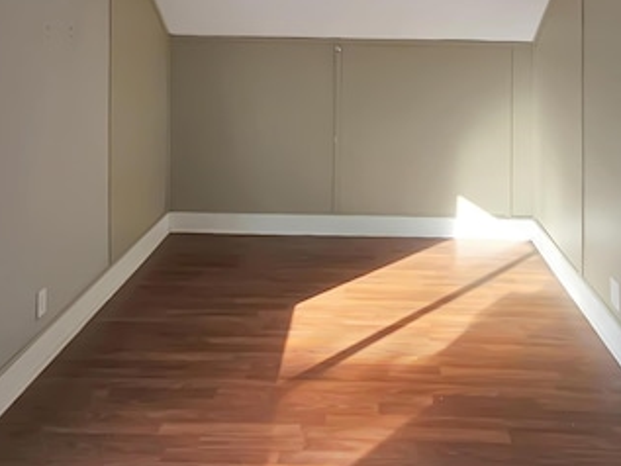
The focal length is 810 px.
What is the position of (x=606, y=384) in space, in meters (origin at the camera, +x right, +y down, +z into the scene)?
(1.24, 0.63, 3.67)

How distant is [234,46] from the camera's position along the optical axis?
241 inches

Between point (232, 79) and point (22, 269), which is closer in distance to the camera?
point (22, 269)

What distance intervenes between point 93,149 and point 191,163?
7.20 ft

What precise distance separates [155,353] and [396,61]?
10.9 ft

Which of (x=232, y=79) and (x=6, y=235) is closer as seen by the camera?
(x=6, y=235)

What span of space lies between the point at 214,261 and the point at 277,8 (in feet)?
5.92

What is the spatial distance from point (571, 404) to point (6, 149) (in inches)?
96.7

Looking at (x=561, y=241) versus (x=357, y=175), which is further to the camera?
(x=357, y=175)

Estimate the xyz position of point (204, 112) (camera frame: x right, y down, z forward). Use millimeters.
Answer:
(-825, -939, 6223)

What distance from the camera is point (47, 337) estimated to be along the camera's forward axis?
361 cm

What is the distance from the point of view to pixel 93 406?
3.26 metres

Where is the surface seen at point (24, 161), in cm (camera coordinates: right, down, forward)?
(-117, -29, 323)

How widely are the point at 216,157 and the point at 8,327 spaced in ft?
10.8

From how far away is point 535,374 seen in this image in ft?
12.3

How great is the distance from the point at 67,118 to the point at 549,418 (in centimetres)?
241

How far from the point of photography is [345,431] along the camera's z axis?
3.14 m

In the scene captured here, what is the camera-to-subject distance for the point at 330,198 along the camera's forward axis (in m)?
6.40

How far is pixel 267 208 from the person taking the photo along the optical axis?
6.40 m

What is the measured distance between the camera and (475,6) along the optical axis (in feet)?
17.9

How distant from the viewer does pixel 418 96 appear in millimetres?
6283

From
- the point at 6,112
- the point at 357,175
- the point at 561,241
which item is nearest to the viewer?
the point at 6,112

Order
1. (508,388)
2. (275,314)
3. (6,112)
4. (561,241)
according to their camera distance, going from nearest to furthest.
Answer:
1. (6,112)
2. (508,388)
3. (275,314)
4. (561,241)
